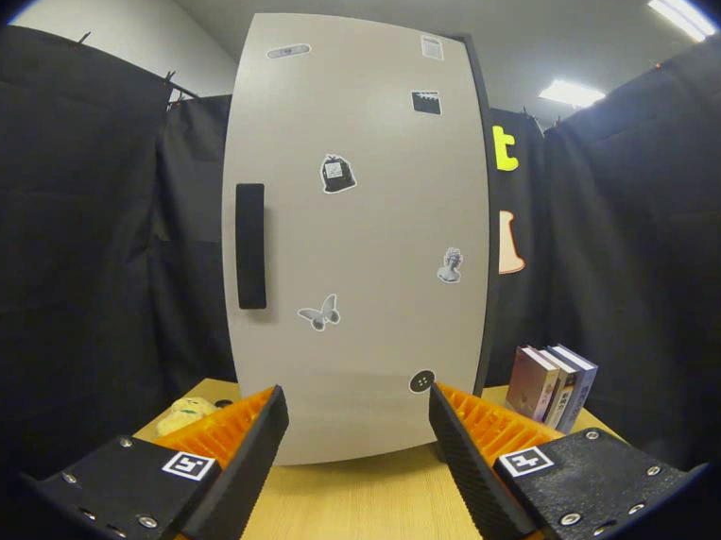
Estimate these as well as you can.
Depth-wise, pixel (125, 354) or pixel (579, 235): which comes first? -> pixel (125, 354)
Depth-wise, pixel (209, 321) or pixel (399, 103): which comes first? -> pixel (399, 103)
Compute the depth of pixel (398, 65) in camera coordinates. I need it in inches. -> 13.1 in
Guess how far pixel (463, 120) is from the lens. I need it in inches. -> 14.8 in
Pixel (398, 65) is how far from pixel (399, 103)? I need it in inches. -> 3.0 in
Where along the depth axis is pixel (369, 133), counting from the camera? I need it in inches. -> 13.1 in
